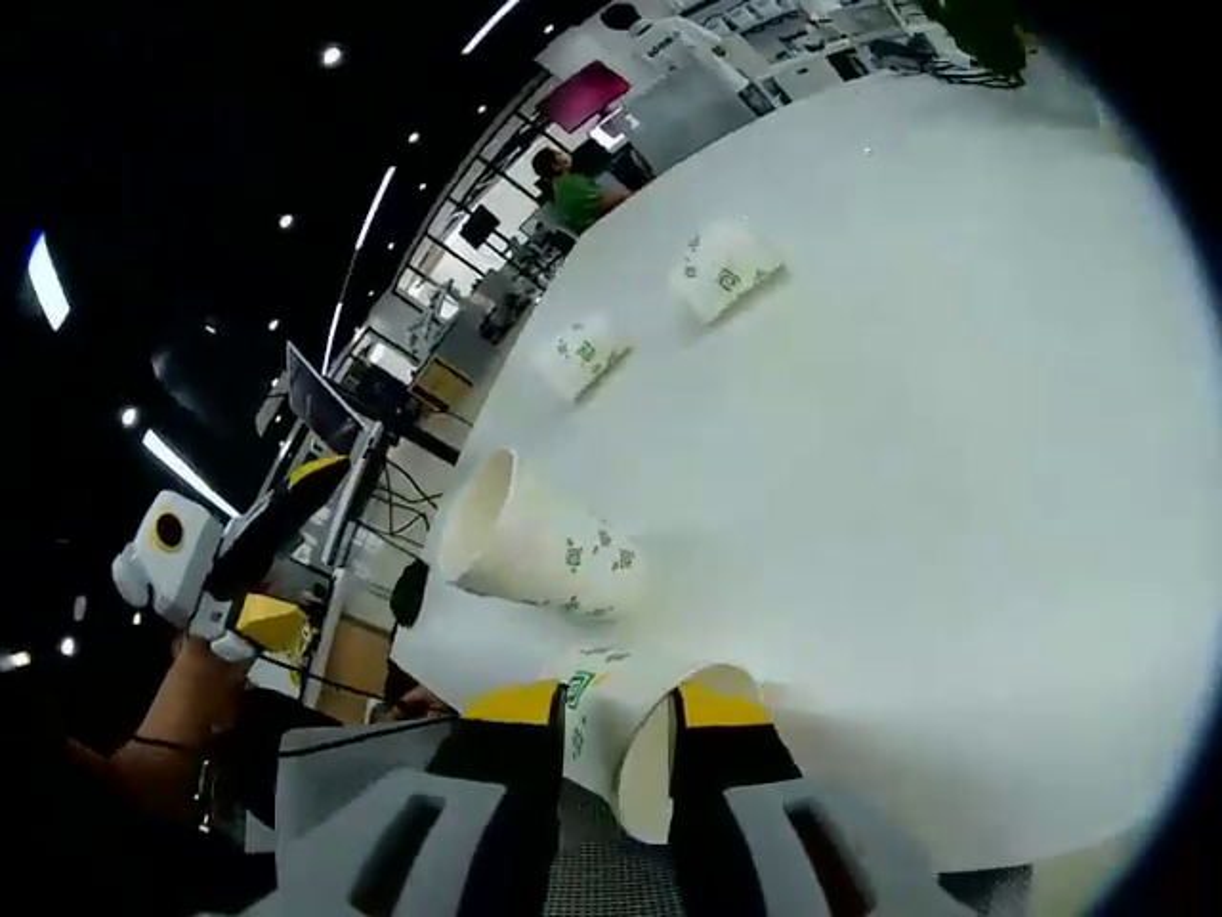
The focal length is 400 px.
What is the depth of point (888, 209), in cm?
20.5
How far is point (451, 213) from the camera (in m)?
4.145
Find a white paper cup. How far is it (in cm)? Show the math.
Location: (587, 348)
Endpoints: (547, 381), (610, 325)
Size in the image = sqrt((610 - 547)**2 + (381 - 325)**2) = 84 px
Physical size ~ 8.0 cm
Distance from the camera = focal length * physical size / size in the image = 400 * 8.0 / 84 = 38.1 cm
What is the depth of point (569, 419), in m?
0.401
